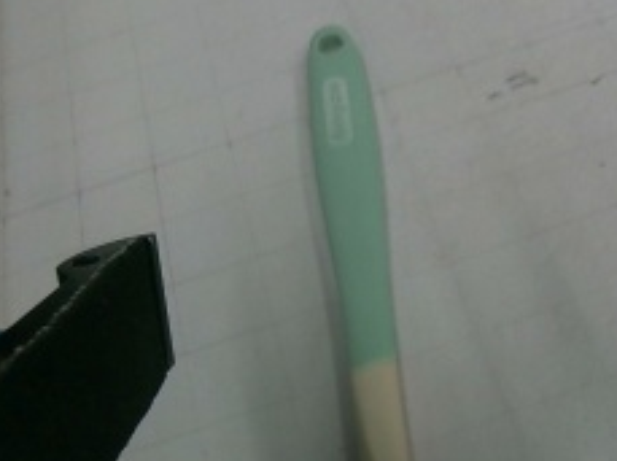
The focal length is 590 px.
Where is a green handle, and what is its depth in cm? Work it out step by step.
Position in the image: (346, 133)
Endpoints: (322, 200), (383, 192)
Span in pixels = √((383 − 322)² + (200 − 192)²) = 62 px
Physical span ≈ 1.7 cm
Depth = focal length × physical span / span in pixels = 590 × 1.7 / 62 = 16.2 cm
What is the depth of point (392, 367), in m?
0.141
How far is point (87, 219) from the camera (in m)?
0.169
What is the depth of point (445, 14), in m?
0.187
